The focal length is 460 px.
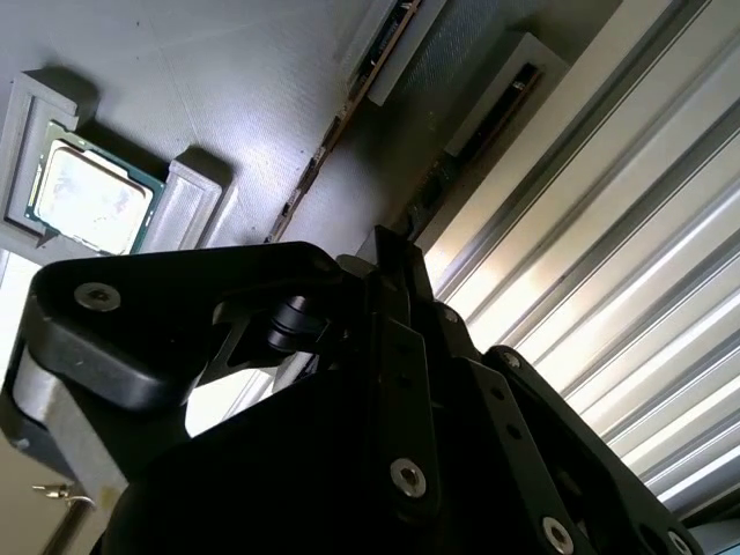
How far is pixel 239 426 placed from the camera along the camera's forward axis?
70mm

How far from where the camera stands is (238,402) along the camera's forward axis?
8.57 inches

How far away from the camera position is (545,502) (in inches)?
2.63

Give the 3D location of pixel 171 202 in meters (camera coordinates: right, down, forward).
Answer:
(-0.065, -0.024, 0.151)

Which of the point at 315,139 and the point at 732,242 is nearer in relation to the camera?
the point at 315,139

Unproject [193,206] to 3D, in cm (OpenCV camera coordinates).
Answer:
(-5.8, -2.3, 15.2)

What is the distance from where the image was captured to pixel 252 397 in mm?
216

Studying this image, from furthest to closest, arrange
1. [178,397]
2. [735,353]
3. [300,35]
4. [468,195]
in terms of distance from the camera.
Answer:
[735,353] → [468,195] → [300,35] → [178,397]

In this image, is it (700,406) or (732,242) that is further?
(700,406)

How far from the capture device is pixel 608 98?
14.8 centimetres

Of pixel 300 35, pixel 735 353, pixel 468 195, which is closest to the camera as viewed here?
pixel 300 35

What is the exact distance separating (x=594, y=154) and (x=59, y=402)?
0.165 metres

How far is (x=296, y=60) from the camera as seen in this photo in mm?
139

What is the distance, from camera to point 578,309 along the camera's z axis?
0.188 m

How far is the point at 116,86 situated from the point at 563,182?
153 millimetres

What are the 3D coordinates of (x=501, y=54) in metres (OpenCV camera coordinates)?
(0.040, -0.067, 0.138)

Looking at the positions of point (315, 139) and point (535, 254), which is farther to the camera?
point (535, 254)

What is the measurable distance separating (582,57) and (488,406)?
4.65 inches

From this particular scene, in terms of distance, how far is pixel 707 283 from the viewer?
181 mm

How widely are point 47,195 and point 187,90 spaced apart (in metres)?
0.058

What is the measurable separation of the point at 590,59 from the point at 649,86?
0.88 inches

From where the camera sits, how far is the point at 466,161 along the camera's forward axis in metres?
0.129

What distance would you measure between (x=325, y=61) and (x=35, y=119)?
0.091 m
